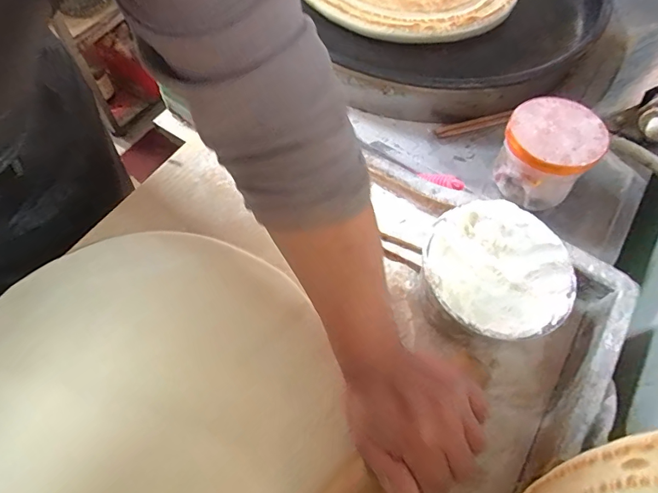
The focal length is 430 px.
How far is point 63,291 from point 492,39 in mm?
652

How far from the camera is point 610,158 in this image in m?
0.547

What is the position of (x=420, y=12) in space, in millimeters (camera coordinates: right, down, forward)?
(133, -343, 618)

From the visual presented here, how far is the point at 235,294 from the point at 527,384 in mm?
299

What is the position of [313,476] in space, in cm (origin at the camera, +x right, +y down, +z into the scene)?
(-1.3, 18.6, 35.8)

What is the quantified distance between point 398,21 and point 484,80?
0.630 ft

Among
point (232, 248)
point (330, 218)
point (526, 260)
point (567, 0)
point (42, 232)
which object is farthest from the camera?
point (567, 0)

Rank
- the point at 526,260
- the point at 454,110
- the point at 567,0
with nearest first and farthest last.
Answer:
the point at 526,260 → the point at 454,110 → the point at 567,0

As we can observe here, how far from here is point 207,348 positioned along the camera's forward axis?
426 mm

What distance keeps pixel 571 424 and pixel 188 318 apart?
357 mm

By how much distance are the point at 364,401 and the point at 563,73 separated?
591 millimetres

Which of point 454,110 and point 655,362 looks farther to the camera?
point 454,110

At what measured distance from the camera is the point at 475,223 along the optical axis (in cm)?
41.8

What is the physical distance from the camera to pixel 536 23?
67.2 centimetres

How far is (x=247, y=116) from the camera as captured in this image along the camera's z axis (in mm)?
280

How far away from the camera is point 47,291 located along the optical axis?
0.434m

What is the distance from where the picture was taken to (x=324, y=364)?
15.83 inches

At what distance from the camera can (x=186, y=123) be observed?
802 millimetres

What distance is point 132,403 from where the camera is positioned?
1.309 feet

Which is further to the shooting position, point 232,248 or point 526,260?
point 232,248

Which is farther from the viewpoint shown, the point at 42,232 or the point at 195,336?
the point at 42,232

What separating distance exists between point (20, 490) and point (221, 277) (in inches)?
9.29

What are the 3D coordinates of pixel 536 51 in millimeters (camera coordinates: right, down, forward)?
(307, -290, 633)
